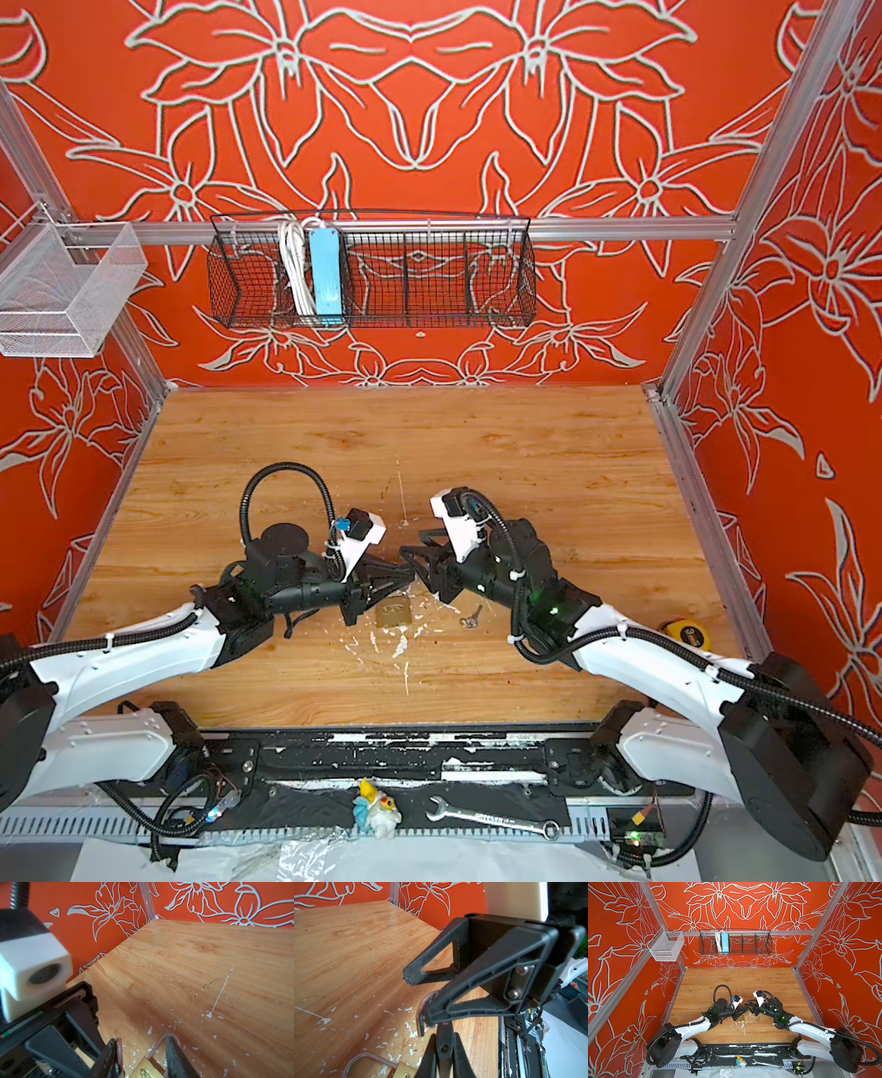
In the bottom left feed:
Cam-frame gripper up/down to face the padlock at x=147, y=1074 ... Down.
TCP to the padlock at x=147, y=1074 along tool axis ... 2 inches.
